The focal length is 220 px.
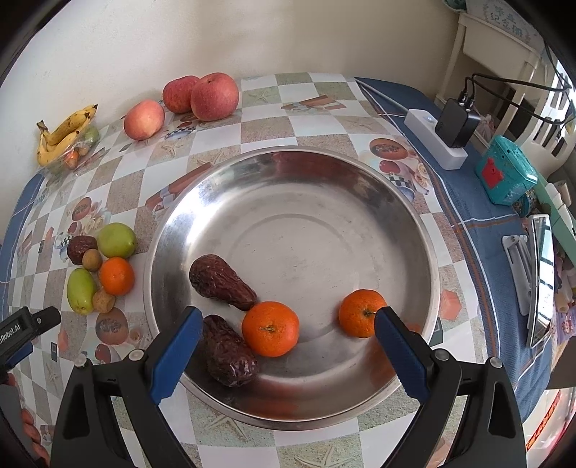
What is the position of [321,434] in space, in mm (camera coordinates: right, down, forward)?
(27, 144, 124)

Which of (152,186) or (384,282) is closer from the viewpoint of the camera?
(384,282)

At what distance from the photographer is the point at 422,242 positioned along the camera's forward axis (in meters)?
0.16

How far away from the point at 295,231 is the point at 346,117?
0.673 ft

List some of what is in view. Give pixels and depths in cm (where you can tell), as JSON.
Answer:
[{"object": "checked picture cloth", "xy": [274, 119], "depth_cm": 26.7}, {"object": "blue cloth", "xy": [479, 223]}]

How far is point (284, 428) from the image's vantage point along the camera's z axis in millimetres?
103

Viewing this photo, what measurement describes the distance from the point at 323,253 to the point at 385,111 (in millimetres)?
296

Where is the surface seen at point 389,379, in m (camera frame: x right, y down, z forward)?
(0.068, 0.087, 0.116)

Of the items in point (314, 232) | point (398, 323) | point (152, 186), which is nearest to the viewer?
point (398, 323)

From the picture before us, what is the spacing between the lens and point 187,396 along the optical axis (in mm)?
137

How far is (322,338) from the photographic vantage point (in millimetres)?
160

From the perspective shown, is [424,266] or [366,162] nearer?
[424,266]

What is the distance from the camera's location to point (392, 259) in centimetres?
17.9

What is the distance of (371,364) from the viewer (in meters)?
0.14

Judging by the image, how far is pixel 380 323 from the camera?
9.8 cm

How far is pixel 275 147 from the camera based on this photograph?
0.20 m

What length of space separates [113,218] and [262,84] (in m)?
0.34

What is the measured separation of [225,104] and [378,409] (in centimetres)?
38.9
